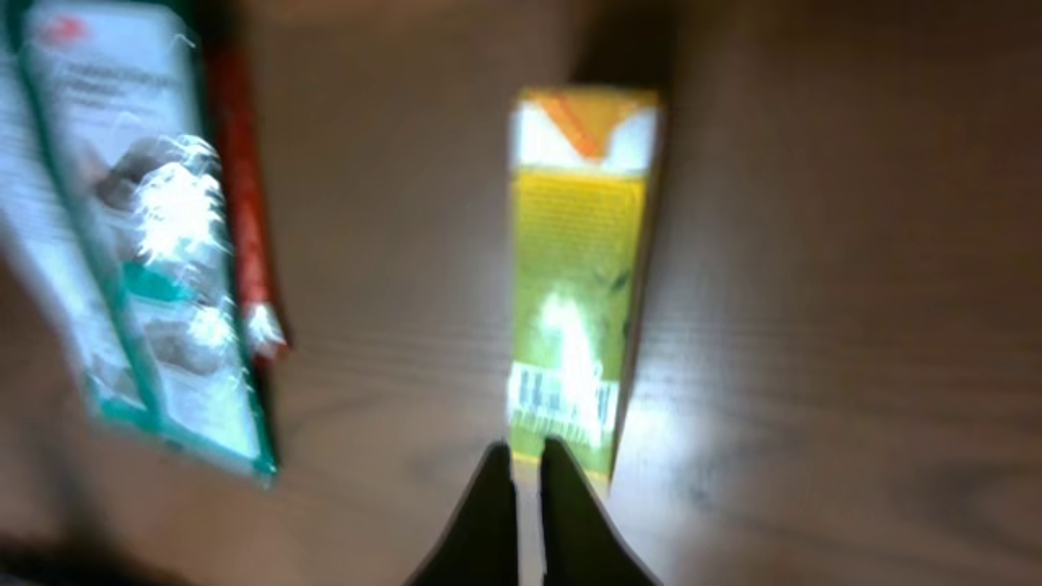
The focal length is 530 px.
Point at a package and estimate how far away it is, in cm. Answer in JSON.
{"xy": [583, 135], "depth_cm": 14.1}
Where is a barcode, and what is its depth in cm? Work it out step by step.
Position in the image: (573, 401)
Edge pixels: (509, 389), (616, 406)
Span in pixels = √((616 − 509)² + (406 − 389)²) = 108 px
True span ≈ 3.6 cm
Distance = focal length × true span / span in pixels = 530 × 3.6 / 108 = 17.7 cm
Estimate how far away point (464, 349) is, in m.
0.25
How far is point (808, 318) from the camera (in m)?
0.19
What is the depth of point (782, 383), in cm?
20.4
